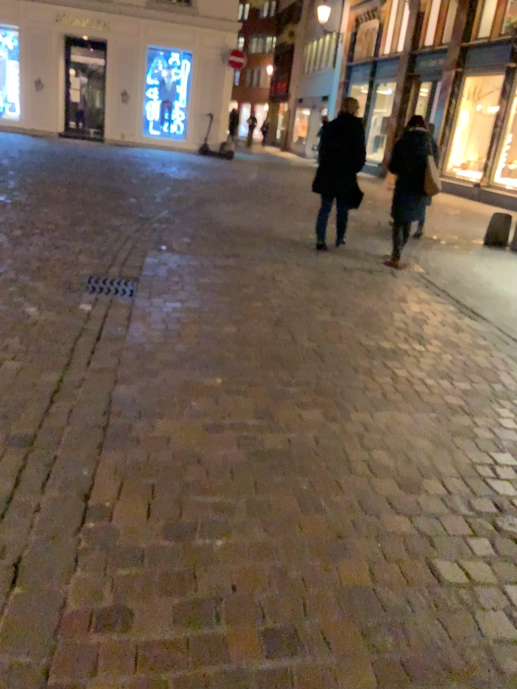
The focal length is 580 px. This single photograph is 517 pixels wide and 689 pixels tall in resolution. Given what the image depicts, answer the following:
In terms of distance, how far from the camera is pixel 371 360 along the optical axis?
11.5ft

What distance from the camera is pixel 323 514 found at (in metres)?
2.07

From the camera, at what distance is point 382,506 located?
2156 millimetres

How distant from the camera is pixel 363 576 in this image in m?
1.79

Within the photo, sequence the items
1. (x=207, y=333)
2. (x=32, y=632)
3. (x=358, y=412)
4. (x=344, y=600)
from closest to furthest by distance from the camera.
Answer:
(x=32, y=632) < (x=344, y=600) < (x=358, y=412) < (x=207, y=333)

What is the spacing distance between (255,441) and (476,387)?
1536 mm

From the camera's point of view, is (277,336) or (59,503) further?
(277,336)

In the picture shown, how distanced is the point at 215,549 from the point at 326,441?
86cm

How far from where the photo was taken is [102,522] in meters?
1.93

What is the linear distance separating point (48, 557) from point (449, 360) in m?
2.75

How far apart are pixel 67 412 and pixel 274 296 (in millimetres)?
2269

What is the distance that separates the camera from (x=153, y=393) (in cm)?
283

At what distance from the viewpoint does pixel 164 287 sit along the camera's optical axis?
444 centimetres

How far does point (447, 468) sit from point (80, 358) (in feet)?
6.36

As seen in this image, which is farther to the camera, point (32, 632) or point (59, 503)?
point (59, 503)

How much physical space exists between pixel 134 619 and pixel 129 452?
32.8 inches

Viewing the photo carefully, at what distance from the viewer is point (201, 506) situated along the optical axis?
205 cm

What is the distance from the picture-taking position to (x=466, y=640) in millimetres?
1611

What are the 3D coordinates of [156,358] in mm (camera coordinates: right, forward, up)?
(-567, 3221, -118)

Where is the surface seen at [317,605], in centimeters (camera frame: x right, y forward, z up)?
(17, 167, -78)

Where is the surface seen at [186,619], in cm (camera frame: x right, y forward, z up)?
(-20, 159, -78)

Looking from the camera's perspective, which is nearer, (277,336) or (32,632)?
(32,632)

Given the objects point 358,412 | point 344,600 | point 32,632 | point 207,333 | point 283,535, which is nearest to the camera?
point 32,632
